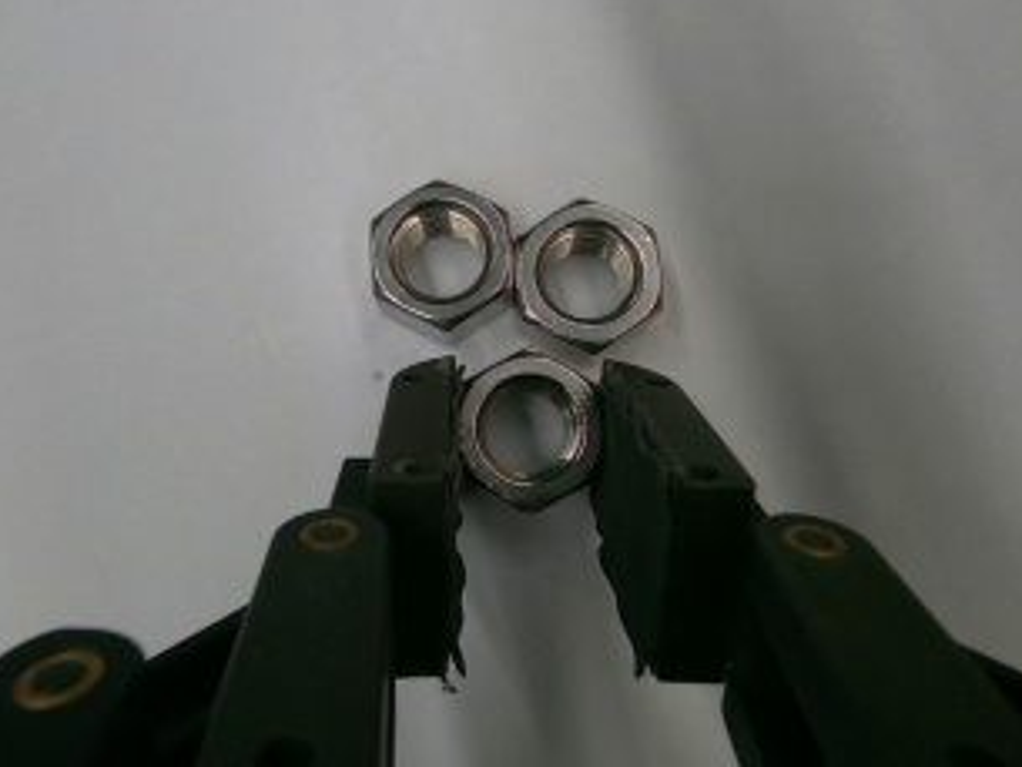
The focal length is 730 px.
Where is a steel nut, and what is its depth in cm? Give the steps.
Location: (531, 373)
Edges: (531, 353), (531, 510)
Span in pixels = 510 − 353 = 157 px
Real span ≈ 1.9 cm
Depth = focal length × real span ÷ span in pixels = 730 × 1.9 ÷ 157 = 8.8 cm
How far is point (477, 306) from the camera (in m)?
0.10
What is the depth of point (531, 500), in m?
0.09
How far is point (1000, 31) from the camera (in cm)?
12.3
